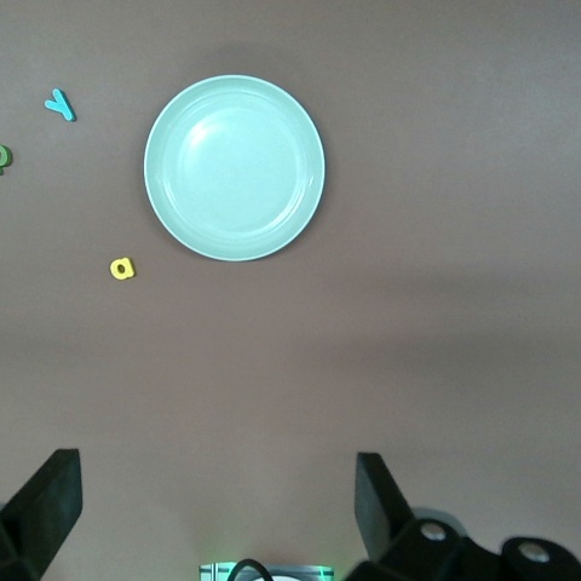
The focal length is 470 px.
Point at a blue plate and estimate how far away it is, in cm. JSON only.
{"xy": [235, 166], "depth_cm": 53.2}
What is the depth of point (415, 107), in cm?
51.7
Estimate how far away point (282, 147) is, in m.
0.524
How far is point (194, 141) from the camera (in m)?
0.525
